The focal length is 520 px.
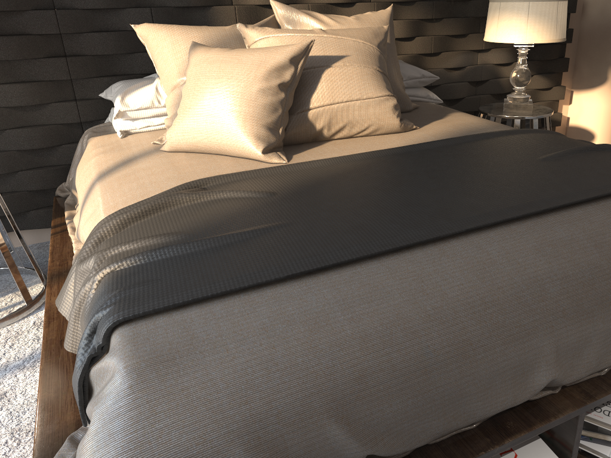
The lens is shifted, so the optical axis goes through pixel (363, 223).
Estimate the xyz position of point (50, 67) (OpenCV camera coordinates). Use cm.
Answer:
(-142, -71, 238)

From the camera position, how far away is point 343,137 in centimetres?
203

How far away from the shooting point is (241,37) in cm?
216

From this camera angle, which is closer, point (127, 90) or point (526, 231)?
point (526, 231)

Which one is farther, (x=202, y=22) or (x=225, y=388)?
(x=202, y=22)

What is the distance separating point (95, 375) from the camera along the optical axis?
99cm

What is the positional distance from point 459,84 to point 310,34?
164 centimetres

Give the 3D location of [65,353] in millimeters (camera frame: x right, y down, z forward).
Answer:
(-796, 347, 1405)

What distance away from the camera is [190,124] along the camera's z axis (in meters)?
1.80

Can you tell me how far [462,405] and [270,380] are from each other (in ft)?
1.31

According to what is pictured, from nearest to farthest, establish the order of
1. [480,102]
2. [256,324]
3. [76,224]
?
[256,324] → [76,224] → [480,102]

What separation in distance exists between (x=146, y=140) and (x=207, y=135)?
48 centimetres

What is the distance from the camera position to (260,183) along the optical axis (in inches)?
59.8

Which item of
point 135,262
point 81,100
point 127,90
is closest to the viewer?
point 135,262

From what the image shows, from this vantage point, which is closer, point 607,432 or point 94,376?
point 94,376

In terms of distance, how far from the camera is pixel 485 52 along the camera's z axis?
11.4ft

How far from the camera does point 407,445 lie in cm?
101

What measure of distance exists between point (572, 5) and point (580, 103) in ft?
2.35

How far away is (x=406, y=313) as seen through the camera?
3.42 feet

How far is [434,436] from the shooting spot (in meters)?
1.05

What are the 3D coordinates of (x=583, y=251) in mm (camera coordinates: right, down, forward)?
(529, 66, 1259)

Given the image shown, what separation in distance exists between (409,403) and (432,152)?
0.99m

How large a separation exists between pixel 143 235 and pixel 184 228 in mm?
100
